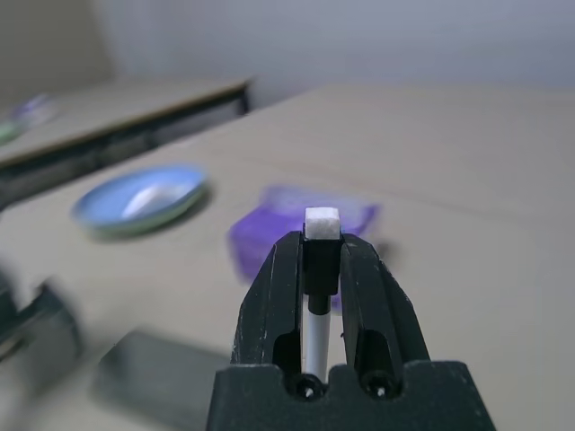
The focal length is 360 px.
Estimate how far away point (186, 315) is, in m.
0.335
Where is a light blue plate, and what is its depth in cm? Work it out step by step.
Pixel: (99, 211)
Edge pixels: (78, 221), (205, 181)
Apparent size = √((205 - 78)² + (221 - 181)²) = 133 px
True size ≈ 18.3 cm
Distance from the camera = focal length · true size / apparent size = 360 · 18.3 / 133 = 49.5 cm
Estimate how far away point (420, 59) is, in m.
1.113
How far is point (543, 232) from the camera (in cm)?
36.5
